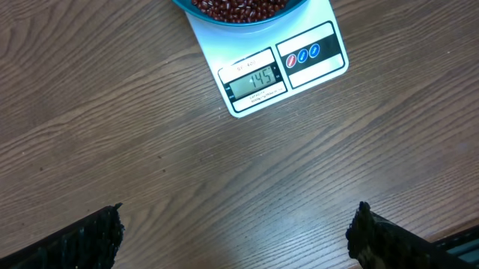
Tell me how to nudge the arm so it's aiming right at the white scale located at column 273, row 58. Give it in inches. 1.5 in to the right and 1.1 in up
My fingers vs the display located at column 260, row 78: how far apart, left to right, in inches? 0.9 in to the right
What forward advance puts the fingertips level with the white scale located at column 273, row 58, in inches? Approx. 8.7 in
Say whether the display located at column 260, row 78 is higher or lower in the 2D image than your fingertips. Higher
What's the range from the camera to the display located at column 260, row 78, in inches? Approx. 11.4 in
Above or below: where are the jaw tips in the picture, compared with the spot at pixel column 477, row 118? Below
